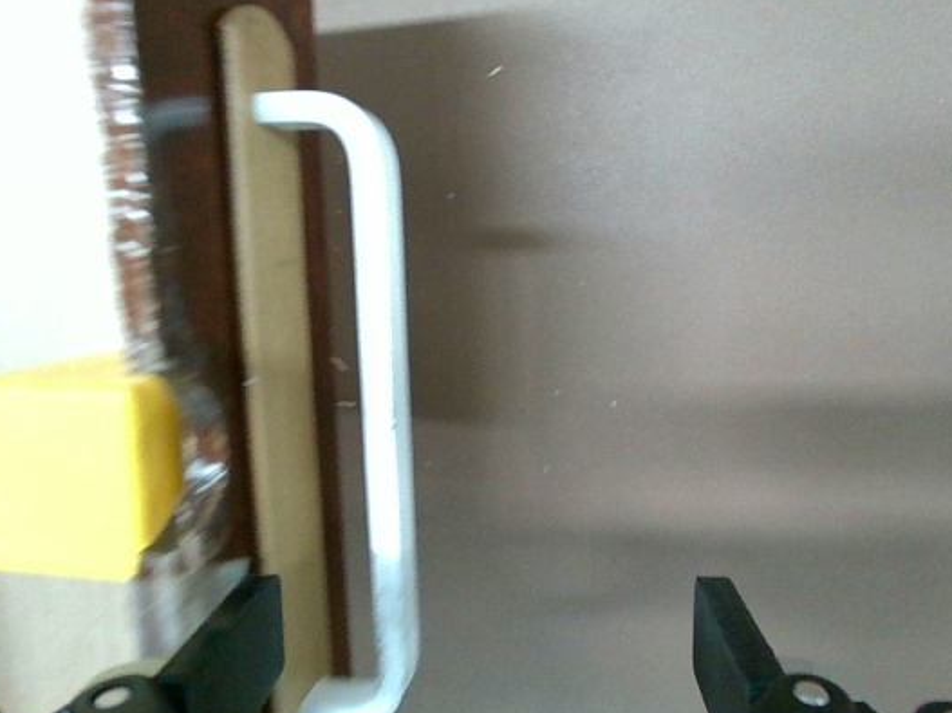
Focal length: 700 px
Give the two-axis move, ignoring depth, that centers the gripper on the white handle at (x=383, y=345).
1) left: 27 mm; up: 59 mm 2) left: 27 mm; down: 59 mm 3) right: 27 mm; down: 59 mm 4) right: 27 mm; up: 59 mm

1

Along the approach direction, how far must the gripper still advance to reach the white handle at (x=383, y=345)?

14 mm.

